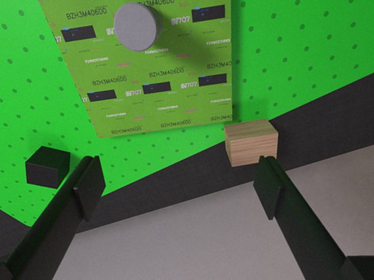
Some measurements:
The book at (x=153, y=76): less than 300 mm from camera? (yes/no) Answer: Yes
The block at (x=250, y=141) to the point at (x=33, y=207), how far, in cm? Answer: 31.3 cm
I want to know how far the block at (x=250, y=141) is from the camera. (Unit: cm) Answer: 20.3 cm
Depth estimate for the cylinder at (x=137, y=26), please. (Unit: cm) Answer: 11.6 cm
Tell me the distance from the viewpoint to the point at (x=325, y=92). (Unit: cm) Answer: 21.2 cm
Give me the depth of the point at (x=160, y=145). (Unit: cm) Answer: 24.0 cm
